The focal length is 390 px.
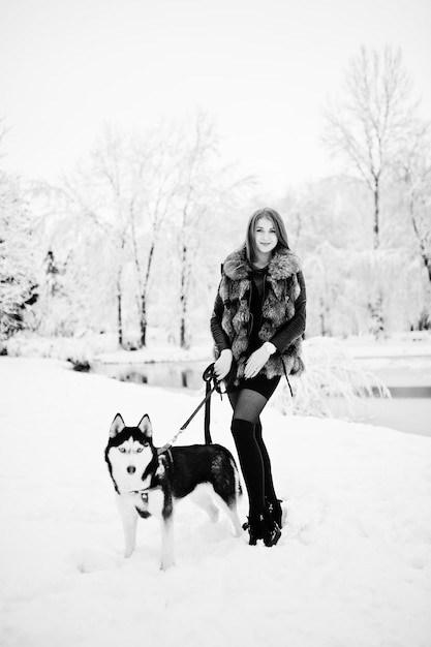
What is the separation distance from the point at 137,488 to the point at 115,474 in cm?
15

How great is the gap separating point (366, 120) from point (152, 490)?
23626 millimetres

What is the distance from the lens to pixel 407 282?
1766cm

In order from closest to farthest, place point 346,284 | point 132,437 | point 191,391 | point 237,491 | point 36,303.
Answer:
1. point 132,437
2. point 237,491
3. point 191,391
4. point 36,303
5. point 346,284

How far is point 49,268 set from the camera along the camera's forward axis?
1828 cm

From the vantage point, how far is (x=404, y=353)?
16703mm

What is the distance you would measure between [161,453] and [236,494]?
0.60 meters

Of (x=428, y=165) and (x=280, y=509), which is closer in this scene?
(x=280, y=509)

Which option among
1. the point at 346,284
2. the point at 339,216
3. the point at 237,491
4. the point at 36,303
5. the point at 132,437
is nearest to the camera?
the point at 132,437

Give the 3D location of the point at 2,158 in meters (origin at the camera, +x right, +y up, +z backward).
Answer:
(-8.89, 6.88, -16.38)

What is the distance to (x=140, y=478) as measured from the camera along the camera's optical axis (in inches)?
82.5

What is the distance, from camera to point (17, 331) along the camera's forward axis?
52.1 feet

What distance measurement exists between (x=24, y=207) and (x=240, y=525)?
17.7m

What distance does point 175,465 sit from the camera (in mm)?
2338

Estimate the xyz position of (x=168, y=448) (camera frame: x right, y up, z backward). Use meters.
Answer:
(-0.28, -0.75, -2.37)

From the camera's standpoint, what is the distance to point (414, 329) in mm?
21906

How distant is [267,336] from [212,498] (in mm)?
1160

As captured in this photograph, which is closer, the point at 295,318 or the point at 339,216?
the point at 295,318

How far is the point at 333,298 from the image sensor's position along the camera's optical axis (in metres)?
22.5

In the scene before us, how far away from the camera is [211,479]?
244cm

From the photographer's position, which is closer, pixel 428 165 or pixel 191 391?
pixel 191 391

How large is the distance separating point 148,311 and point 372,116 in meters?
16.8

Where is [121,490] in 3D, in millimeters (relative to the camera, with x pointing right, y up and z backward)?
(-512, -909, -2137)
